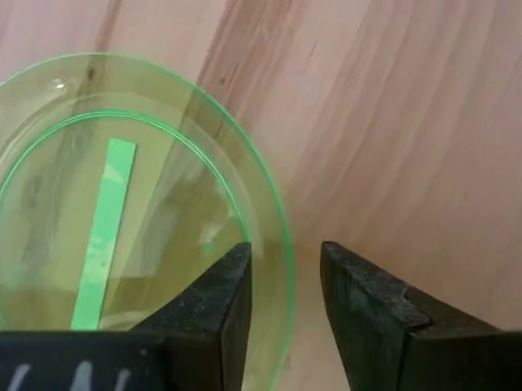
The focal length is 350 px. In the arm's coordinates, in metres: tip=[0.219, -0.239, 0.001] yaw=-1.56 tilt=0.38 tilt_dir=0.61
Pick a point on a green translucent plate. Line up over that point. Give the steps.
Green translucent plate: at (101, 188)
Where the gripper would land: (290, 252)
Offset right in the picture ≈ -0.076 m
Offset up in the picture ≈ 0.023 m
Picture right, in the arm's axes = (cos(yaw), sin(yaw)) = (cos(-1.56), sin(-1.56)) = (0.011, -1.000)
Picture up, in the arm's axes = (-sin(yaw), cos(yaw)) = (1.000, 0.011)
Move = offset right × picture right + offset up × picture up = -0.076 × (0.011, -1.000) + 0.023 × (1.000, 0.011) = (0.022, 0.076) m
New position = tip + move = (0.219, -0.239) + (0.022, 0.076) = (0.241, -0.163) m
Distance to move = √(0.022² + 0.076²) = 0.079 m
Already lined up (within 0.02 m)? 0.079 ≥ 0.02, so no
